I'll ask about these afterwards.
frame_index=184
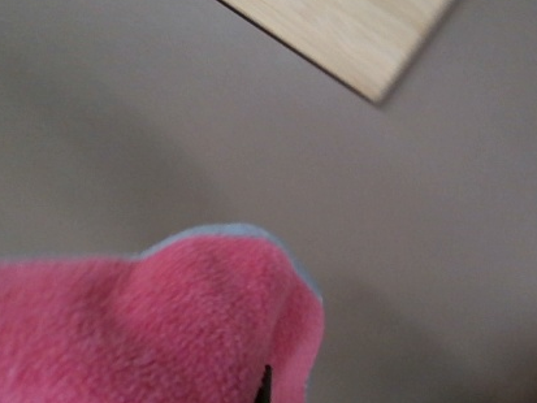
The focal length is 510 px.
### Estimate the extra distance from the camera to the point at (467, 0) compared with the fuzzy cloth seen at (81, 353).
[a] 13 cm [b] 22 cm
b

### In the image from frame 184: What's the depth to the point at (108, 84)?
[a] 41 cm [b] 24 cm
a

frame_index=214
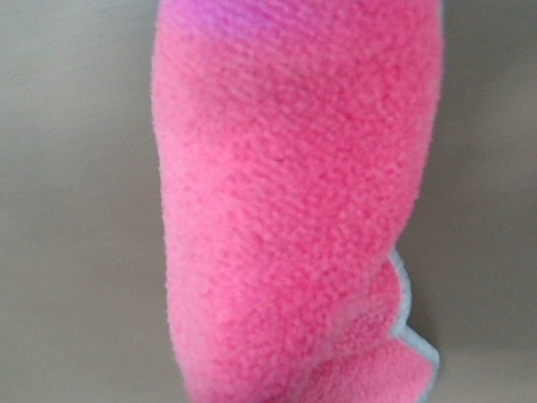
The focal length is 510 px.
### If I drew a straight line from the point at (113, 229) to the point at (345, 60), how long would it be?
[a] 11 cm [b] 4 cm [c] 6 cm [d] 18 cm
a

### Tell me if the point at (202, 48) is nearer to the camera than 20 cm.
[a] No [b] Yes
b

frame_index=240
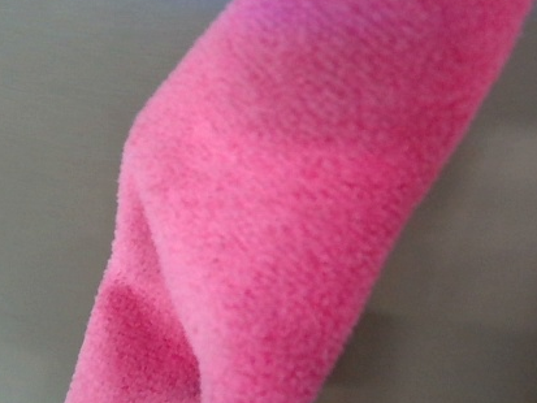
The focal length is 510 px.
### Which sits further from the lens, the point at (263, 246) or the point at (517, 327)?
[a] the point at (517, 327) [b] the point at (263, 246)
a

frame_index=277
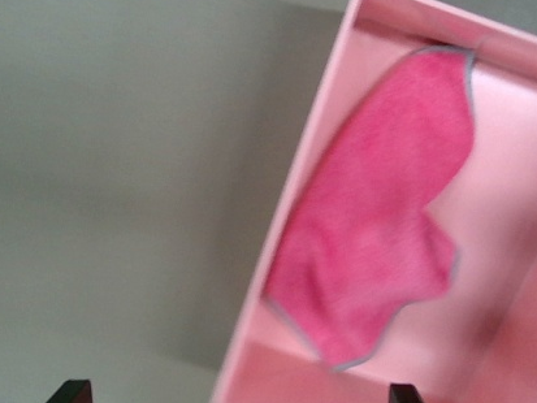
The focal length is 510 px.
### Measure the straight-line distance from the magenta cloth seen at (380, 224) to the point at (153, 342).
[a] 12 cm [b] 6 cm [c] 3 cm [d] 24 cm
d

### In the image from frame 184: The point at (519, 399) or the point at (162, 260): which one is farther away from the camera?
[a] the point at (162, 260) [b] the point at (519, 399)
b

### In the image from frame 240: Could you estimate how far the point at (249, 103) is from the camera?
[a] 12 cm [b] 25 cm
a

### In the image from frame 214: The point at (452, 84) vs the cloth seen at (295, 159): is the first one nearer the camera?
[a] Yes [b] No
b

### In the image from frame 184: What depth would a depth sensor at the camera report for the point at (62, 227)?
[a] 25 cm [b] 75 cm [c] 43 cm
c

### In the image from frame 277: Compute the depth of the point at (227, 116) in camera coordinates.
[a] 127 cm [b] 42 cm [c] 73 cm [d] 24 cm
b

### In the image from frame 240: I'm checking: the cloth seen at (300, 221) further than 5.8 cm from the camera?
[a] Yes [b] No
a

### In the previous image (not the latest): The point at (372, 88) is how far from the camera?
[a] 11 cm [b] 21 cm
a

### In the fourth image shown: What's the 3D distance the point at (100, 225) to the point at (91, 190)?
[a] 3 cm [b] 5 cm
a

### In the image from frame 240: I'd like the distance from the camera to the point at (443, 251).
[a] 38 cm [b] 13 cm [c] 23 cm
b

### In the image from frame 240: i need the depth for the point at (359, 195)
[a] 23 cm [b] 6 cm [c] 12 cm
c

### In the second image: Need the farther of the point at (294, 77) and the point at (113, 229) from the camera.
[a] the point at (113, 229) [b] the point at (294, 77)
a

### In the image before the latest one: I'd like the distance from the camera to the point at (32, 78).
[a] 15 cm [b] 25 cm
a

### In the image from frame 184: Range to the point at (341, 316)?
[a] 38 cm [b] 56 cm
a

